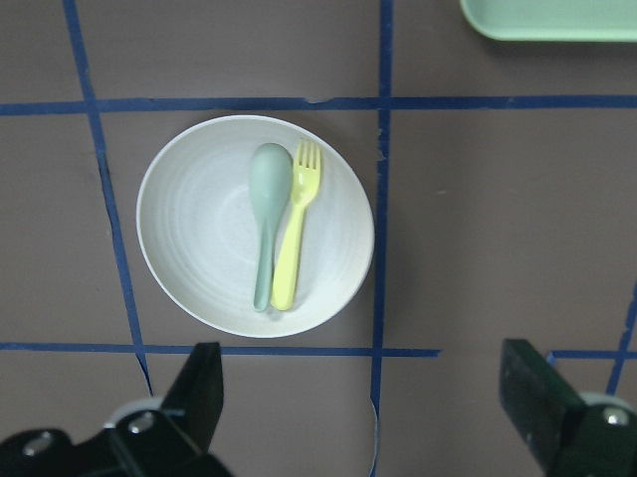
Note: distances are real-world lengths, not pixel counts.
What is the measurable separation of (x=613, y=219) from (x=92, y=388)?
528 millimetres

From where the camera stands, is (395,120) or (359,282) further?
(359,282)

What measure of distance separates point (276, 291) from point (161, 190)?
131mm

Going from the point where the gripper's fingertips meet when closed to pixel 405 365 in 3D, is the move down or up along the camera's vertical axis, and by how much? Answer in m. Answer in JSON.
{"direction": "down", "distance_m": 0.090}

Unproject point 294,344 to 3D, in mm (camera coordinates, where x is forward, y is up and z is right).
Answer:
(460, -106, -32)

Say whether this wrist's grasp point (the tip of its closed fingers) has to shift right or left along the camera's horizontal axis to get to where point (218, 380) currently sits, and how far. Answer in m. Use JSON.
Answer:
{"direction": "left", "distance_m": 0.044}

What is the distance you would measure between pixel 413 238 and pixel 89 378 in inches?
14.12

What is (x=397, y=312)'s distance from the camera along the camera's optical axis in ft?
1.450

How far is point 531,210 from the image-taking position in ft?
1.311

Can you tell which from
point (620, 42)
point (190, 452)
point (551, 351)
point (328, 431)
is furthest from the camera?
point (328, 431)

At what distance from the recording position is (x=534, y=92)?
364 millimetres

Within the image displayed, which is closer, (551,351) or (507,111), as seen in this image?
(507,111)

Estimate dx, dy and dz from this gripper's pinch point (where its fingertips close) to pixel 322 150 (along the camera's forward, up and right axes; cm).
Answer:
(21.7, 10.8, -1.4)

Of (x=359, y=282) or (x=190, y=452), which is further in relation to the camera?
(x=359, y=282)

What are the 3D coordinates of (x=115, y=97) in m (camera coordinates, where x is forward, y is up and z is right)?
(0.373, 0.112, -0.169)

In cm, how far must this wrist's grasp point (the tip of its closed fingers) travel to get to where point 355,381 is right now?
33.2

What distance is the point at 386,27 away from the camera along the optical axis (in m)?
0.348

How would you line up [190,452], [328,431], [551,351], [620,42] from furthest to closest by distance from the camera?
[328,431] > [551,351] > [620,42] > [190,452]

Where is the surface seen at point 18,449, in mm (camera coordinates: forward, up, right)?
(90, -41, -60)

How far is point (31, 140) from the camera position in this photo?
0.386 m

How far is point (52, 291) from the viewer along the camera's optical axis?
1.447 ft

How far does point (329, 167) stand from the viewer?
0.387 meters

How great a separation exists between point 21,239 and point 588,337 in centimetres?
53.7

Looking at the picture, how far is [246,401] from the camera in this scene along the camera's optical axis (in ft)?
1.596

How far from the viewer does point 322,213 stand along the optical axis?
0.405 m

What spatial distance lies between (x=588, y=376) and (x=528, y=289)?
123mm

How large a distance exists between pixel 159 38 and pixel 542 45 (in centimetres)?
29.1
